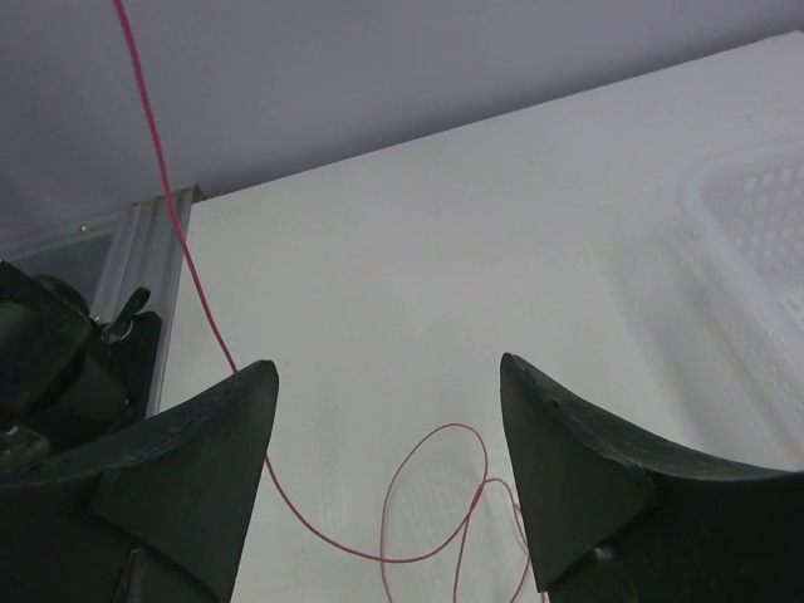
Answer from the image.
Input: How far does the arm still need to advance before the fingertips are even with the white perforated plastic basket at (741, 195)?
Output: approx. 162 millimeters
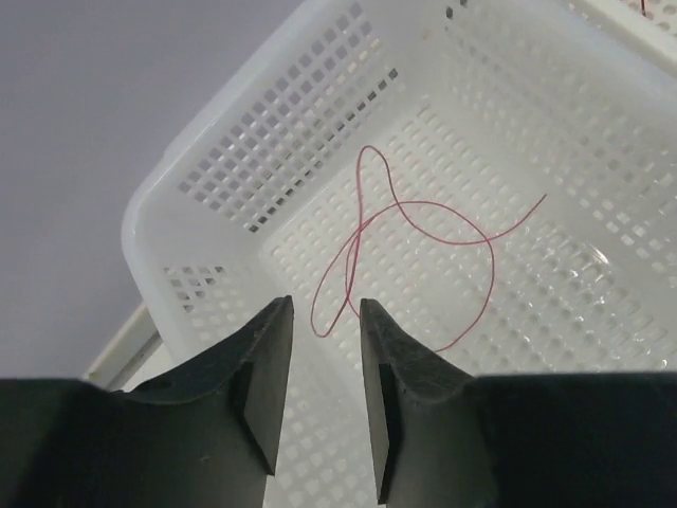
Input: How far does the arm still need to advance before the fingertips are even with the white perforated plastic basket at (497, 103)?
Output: approx. 150 millimeters
